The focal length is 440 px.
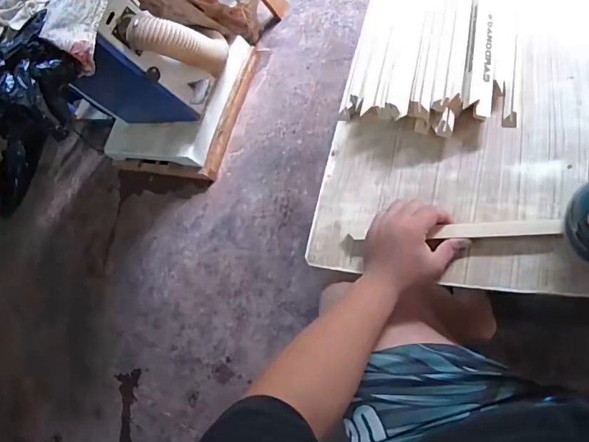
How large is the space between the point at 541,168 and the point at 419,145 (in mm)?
180

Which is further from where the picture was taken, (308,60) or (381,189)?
(308,60)

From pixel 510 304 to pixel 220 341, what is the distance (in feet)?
2.92

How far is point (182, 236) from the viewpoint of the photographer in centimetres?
160.8

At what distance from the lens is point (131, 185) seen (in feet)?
6.32

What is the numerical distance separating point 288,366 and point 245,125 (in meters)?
1.30

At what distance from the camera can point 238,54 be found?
5.176 ft

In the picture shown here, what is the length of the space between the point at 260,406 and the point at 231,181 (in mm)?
1241

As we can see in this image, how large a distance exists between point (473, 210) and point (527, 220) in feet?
0.25

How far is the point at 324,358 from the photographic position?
0.46 m

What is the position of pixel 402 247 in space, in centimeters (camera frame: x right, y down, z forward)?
(13.0, 3.3, 52.5)

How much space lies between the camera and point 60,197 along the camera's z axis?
220.8 cm

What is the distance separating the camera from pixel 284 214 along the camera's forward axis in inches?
55.49

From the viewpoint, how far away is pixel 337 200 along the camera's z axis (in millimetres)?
664

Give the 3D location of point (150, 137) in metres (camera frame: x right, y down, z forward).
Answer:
(-0.599, -0.323, 1.721)

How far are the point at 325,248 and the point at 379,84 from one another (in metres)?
0.26

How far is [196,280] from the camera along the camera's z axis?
1507 mm

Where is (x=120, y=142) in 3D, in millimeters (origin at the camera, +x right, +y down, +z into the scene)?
(-803, -330, 1877)

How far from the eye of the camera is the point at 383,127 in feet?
2.15
